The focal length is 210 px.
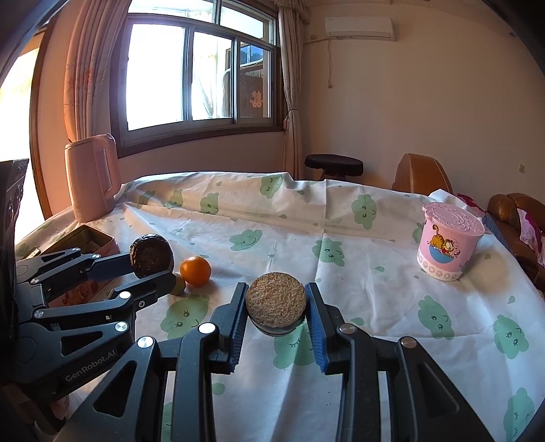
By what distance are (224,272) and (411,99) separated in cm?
244.4

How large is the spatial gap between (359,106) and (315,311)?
97.69 inches

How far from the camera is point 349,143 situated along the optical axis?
7.013 ft

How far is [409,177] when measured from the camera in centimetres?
100.1

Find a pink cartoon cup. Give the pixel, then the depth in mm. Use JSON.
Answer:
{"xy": [450, 245], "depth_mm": 194}

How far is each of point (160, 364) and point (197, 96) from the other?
1.79 metres

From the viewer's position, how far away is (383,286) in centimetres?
22.1

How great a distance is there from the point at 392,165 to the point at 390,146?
220 millimetres

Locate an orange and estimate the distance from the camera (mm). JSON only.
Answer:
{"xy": [195, 270], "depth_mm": 215}

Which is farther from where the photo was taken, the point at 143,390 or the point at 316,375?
the point at 316,375

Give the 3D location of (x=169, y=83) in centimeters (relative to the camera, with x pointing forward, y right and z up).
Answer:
(106.9, -76.3, 109.3)

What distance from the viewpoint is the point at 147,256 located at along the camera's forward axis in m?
0.14

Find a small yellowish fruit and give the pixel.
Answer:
(178, 285)

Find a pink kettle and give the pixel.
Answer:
[92, 180]

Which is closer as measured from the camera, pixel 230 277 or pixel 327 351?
pixel 327 351

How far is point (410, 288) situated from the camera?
0.697ft

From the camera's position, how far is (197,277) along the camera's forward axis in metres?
0.21

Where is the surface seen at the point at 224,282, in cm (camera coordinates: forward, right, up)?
(23.1, -5.8, -5.5)

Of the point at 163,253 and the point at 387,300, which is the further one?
the point at 387,300

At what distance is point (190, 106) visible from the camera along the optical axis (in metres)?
1.25

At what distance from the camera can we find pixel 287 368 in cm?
13.9
